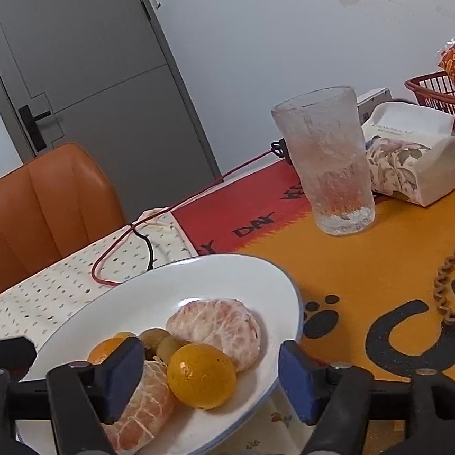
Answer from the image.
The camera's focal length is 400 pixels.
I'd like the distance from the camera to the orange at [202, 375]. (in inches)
About 8 in.
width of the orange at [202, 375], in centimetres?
About 4 cm.
